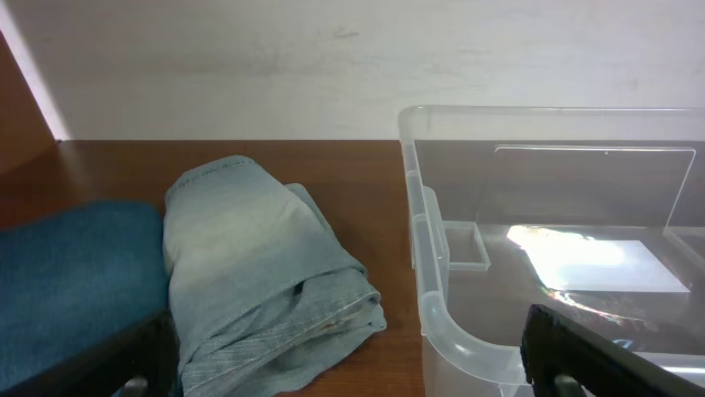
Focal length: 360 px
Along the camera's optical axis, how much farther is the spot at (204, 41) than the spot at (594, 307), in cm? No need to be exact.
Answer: about 25 cm
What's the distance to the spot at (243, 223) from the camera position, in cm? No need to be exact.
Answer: about 33 cm
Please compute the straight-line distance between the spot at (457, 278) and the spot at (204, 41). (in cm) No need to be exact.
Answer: about 50 cm
